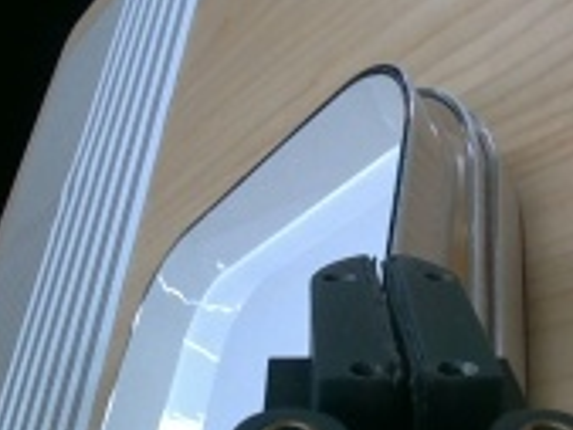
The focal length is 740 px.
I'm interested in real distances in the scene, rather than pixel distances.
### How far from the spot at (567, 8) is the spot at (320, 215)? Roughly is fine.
87mm

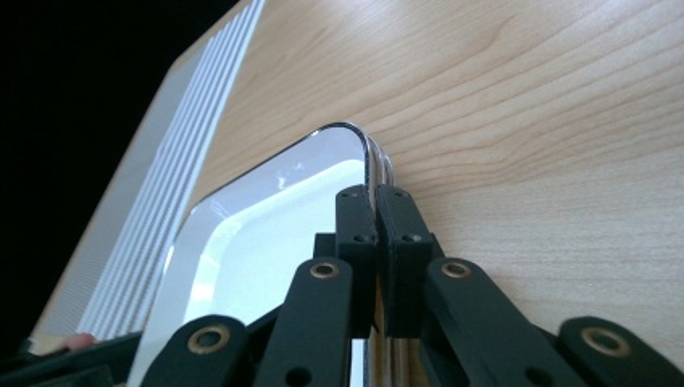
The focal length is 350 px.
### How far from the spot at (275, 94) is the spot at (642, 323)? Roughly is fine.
268mm

